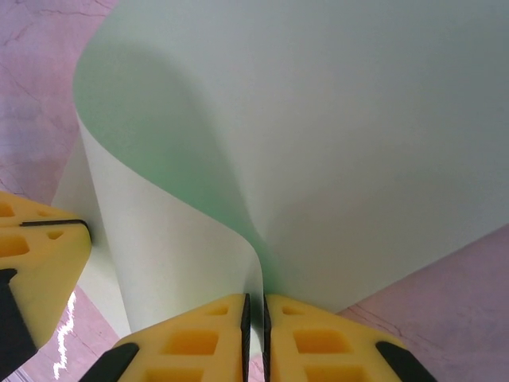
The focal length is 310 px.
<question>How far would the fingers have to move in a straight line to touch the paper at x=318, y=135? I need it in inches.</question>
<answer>Close to 2.1 inches.</answer>
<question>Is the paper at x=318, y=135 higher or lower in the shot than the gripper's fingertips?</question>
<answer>In the shot, the paper at x=318, y=135 appears higher than the gripper's fingertips.</answer>
